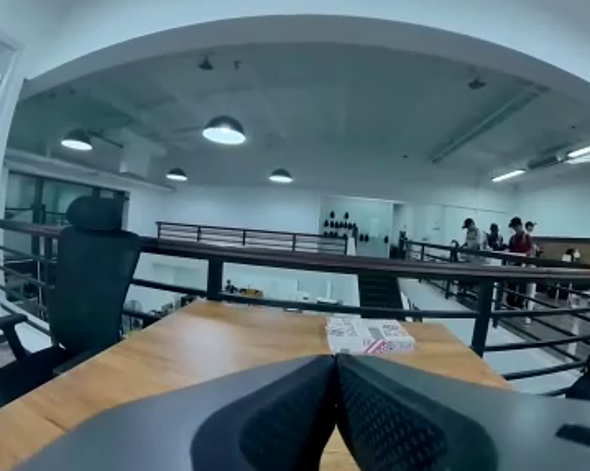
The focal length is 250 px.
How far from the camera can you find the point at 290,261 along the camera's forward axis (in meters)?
1.133

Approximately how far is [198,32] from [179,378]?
187.0cm

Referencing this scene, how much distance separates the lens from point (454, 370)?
56.6 centimetres

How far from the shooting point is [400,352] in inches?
26.26

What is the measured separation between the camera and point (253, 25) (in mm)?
1268

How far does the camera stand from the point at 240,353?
649mm

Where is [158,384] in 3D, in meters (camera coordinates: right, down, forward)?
(-0.306, 0.320, 0.474)

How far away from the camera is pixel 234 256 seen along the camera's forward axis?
1.185m

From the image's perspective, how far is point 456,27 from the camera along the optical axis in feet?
3.241

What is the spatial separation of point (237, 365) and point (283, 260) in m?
0.597

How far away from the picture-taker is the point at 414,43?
1.173 meters

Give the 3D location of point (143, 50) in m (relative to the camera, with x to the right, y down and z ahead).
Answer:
(-1.162, -1.346, 1.490)

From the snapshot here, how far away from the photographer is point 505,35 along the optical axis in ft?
3.053

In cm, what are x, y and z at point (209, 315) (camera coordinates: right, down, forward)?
(-32.3, 29.7, 90.0)
